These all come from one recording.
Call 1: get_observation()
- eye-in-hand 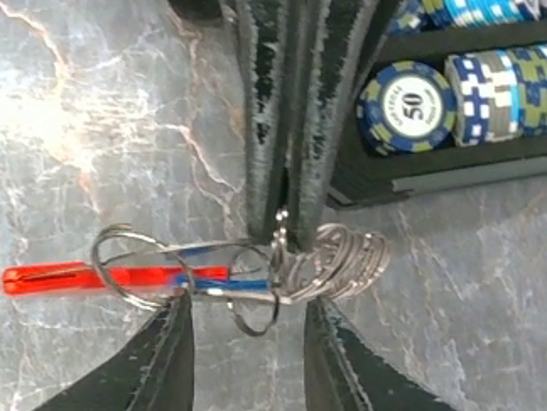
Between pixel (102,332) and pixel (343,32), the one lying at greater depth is pixel (102,332).
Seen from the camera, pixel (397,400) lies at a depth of 0.092 meters.
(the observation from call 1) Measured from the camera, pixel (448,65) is 0.318 meters away.
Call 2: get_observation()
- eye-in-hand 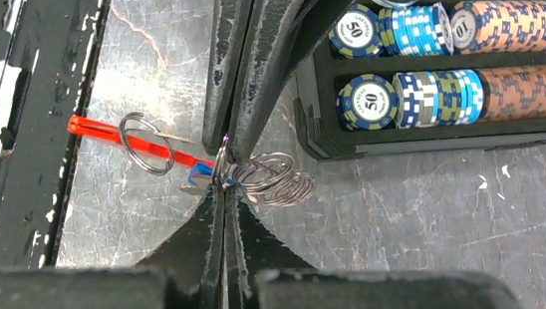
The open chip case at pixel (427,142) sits 0.315 meters from the camera.
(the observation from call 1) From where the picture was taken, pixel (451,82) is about 0.317 meters away.
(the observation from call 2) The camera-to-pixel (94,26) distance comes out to 0.327 meters.
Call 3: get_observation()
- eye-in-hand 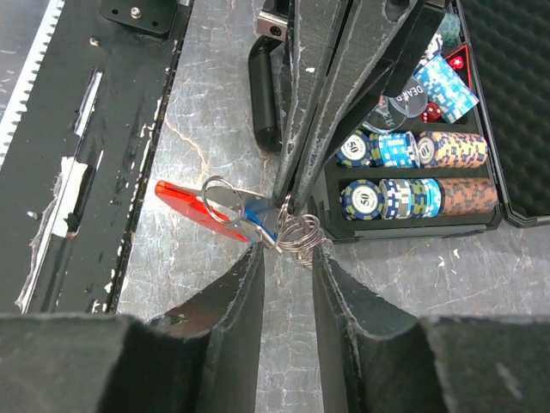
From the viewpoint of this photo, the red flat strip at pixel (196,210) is 0.191 meters away.
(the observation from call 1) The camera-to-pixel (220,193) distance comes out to 0.350 meters.
